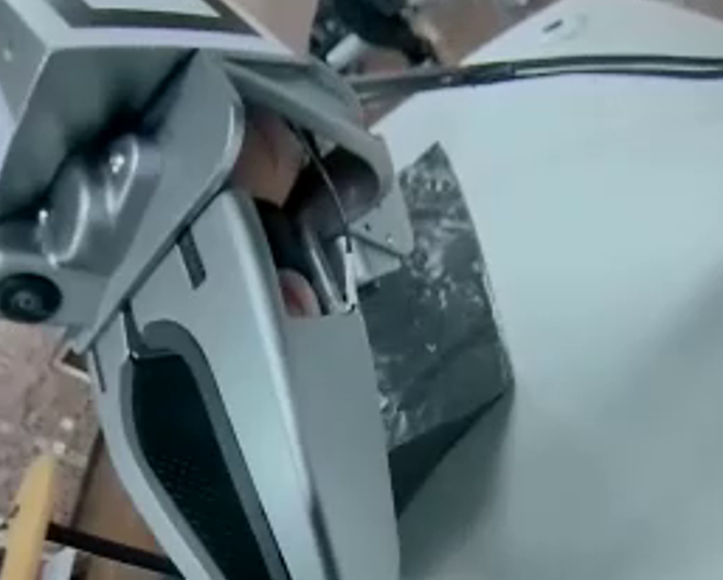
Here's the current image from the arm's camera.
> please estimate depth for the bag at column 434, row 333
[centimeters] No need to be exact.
30 cm
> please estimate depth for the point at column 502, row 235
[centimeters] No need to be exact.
33 cm
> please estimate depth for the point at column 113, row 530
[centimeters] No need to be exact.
213 cm
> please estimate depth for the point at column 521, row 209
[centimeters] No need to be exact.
33 cm
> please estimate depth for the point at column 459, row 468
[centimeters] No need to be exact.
22 cm
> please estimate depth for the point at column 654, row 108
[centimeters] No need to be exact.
31 cm
